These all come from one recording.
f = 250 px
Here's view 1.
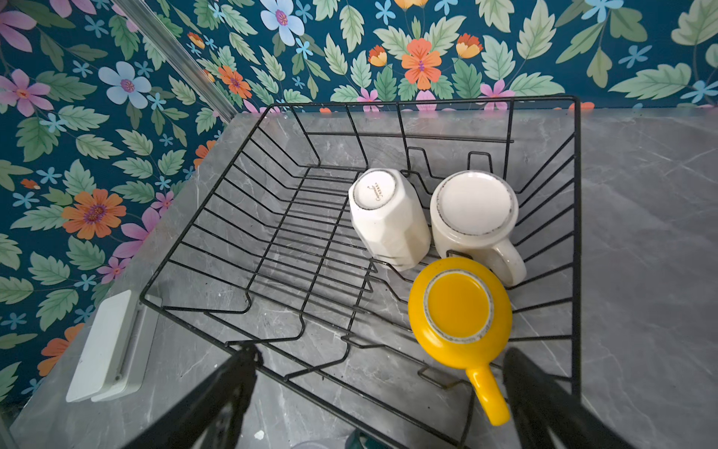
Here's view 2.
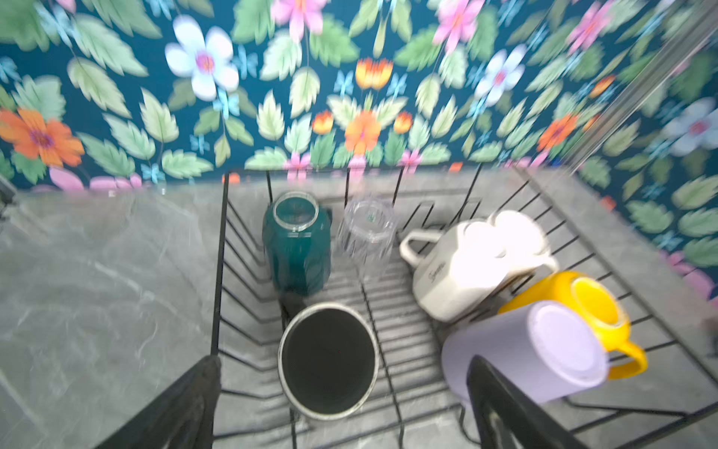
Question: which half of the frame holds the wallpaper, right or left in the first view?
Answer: left

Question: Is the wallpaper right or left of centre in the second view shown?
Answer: left

